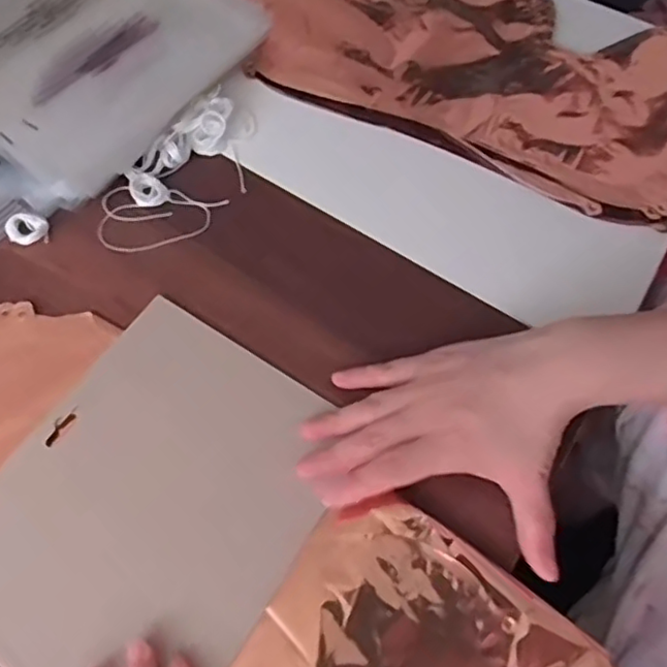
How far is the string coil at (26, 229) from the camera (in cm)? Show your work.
Endpoints: (3, 229), (49, 229)
True size ≈ 3.2 cm
Size in pixels = 49 − 3 = 46 px
Focal length ≈ 640 px
Distance = focal length × true size ÷ size in pixels = 640 × 3.2 ÷ 46 = 44.5 cm
